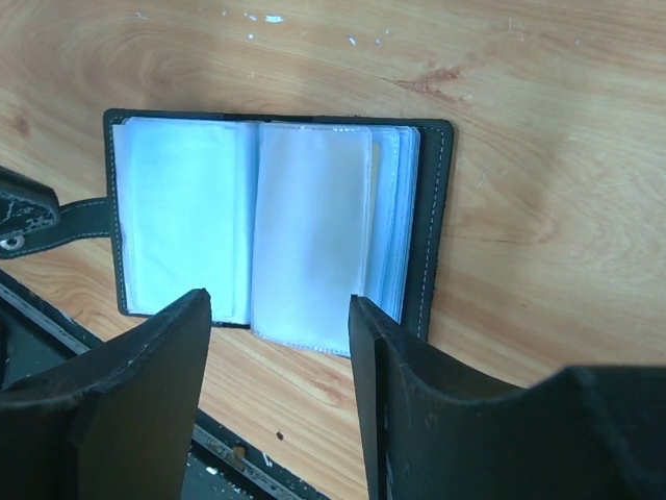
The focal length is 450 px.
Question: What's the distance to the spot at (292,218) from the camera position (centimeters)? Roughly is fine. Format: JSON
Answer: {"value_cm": 19}

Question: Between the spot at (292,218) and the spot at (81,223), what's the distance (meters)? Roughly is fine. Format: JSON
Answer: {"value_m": 0.11}

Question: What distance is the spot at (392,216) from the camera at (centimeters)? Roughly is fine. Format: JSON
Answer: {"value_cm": 18}

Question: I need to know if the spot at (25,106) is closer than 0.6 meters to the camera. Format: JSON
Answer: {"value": true}

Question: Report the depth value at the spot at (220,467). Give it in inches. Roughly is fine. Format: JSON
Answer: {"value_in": 10}

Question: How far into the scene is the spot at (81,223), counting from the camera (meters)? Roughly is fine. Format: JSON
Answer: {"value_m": 0.21}

